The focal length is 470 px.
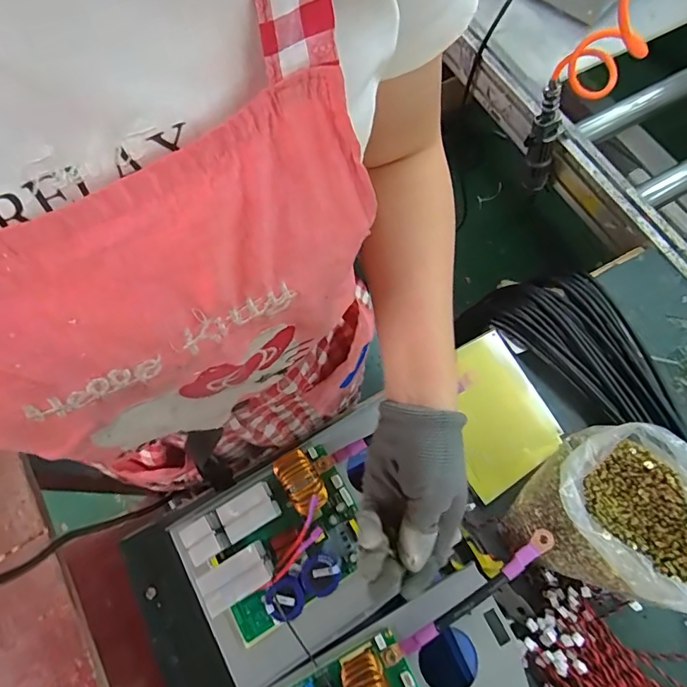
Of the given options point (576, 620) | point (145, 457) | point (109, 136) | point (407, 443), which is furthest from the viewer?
point (576, 620)

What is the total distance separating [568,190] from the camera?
29.88 inches

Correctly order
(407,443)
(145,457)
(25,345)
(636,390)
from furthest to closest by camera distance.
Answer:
(636,390) → (145,457) → (407,443) → (25,345)

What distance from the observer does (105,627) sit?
19.75 inches

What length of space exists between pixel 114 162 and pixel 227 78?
2.10 inches

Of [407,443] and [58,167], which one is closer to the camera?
[58,167]

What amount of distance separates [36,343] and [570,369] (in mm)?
574

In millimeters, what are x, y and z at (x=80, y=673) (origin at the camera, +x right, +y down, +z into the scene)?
(-252, 314, 464)

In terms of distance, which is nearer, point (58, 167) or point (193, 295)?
point (58, 167)

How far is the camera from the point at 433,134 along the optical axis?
1.132 feet

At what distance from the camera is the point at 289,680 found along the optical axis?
1.438 feet

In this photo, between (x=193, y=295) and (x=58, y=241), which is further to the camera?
(x=193, y=295)

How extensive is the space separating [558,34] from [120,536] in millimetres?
1005

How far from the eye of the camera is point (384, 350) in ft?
1.226

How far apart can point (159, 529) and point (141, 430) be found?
13.80 inches

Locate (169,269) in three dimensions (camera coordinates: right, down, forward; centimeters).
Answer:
(-7.4, -3.2, 19.6)

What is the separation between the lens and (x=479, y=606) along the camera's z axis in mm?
467

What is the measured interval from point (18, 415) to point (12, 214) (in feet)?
0.336

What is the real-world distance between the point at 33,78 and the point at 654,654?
27.79 inches

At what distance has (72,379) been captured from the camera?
21.3 cm

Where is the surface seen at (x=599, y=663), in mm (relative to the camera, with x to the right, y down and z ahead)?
(260, 323, 493)

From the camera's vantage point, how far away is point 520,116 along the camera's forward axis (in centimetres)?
75.8

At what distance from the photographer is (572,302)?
25.13 inches
